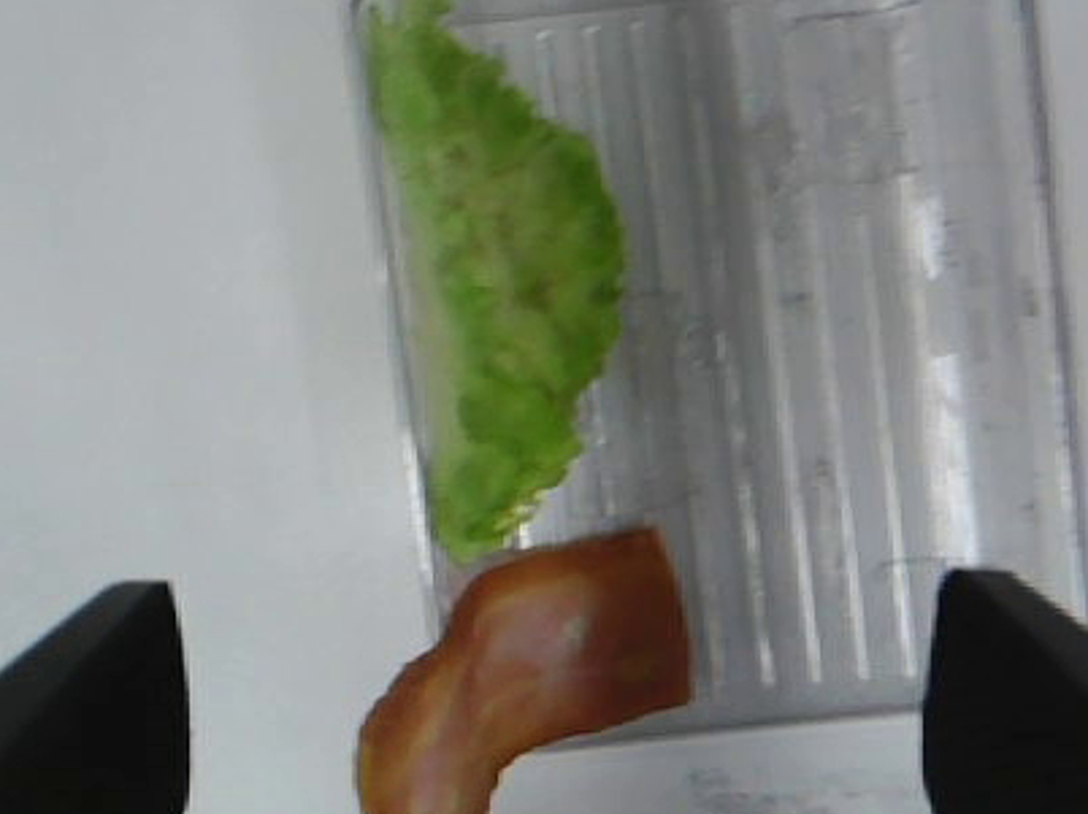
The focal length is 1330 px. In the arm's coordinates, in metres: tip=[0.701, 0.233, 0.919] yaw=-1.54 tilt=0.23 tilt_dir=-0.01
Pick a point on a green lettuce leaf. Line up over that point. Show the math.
Green lettuce leaf: pixel (507, 204)
Where the gripper would land: (529, 362)
Error right in the picture ≈ -0.005 m
Error up in the picture ≈ 0.034 m
Picture right, in the arm's axes = (cos(yaw), sin(yaw)) = (cos(-1.54), sin(-1.54)) = (0.031, -1.000)
Picture up, in the arm's axes = (-sin(yaw), cos(yaw)) = (1.000, 0.031)
Move = error right × picture right + error up × picture up = -0.005 × (0.031, -1.000) + 0.034 × (1.000, 0.031) = (0.034, 0.006) m
Goal = tip + move = (0.701, 0.233) + (0.034, 0.006) = (0.735, 0.239) m
Length of the move = √(0.034² + 0.006²) = 0.035 m
Lined up already (within 0.02 m)? 0.035 ≥ 0.02, so no
